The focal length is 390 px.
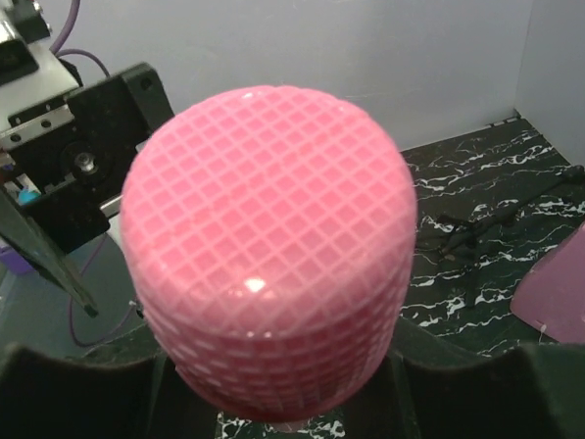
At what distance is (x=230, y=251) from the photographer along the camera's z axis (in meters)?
0.059

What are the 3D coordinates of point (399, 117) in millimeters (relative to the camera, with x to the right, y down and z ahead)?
(241, -231, 877)

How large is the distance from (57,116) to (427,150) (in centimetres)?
76.6

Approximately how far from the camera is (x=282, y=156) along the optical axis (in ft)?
0.225

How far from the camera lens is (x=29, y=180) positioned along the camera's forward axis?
0.932 ft

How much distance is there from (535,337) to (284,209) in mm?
619

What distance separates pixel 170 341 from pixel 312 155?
4.0 cm

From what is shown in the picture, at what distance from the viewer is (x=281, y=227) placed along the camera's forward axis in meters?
0.061

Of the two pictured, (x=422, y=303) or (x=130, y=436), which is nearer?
(x=130, y=436)

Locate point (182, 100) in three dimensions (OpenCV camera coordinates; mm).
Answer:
(-225, -244, 787)

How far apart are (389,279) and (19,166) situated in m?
0.276

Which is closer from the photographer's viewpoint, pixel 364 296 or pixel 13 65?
pixel 364 296

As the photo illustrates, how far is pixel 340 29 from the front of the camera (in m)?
0.730

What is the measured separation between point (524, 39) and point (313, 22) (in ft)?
1.439

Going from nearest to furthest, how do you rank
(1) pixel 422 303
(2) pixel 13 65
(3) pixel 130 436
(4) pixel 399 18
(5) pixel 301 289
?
(3) pixel 130 436
(5) pixel 301 289
(2) pixel 13 65
(1) pixel 422 303
(4) pixel 399 18

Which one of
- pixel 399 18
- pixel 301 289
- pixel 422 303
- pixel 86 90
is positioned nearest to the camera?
pixel 301 289

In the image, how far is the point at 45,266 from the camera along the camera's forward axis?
234 mm

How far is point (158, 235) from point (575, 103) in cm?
85.4

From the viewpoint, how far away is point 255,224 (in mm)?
62

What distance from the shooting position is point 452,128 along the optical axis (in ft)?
3.006

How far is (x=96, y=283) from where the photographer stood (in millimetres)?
834

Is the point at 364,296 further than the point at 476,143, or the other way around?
the point at 476,143

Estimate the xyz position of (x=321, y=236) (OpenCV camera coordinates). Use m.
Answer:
(0.005, 0.003, 0.060)
